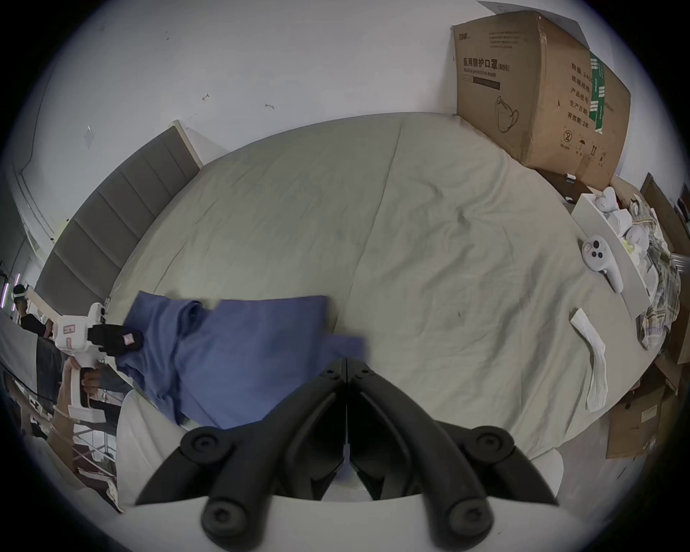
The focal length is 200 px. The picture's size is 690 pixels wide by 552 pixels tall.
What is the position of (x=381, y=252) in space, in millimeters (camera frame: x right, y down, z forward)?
(50, -33, 277)

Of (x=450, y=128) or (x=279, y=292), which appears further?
(x=450, y=128)

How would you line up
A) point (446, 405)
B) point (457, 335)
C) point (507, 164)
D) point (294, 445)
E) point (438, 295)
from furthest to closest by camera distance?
point (507, 164) > point (438, 295) > point (457, 335) > point (446, 405) > point (294, 445)

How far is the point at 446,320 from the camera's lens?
0.21 metres

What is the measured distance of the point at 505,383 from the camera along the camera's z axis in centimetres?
15.1

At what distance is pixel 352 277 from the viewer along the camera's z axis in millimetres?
262

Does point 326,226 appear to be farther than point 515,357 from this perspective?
Yes

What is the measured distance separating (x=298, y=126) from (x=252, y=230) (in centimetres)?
83.1

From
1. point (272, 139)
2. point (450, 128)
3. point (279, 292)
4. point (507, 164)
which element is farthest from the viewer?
point (272, 139)

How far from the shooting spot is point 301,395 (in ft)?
0.22

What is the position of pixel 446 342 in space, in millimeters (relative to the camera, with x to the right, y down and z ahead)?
(109, 71, 194)

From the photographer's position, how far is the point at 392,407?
58 mm

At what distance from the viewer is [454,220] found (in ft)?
0.94

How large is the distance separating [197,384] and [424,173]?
54.7cm

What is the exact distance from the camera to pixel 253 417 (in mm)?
176

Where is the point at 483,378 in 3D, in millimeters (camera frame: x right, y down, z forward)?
(143, 105, 162)

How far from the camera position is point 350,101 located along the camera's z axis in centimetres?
73.6

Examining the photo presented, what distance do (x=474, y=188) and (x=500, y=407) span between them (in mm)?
374

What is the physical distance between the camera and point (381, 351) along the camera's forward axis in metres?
0.20

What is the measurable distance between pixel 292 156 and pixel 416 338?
2.072ft

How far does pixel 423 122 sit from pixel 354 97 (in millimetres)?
378

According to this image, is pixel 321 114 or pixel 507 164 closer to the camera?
pixel 507 164

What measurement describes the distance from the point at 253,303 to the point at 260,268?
62 millimetres
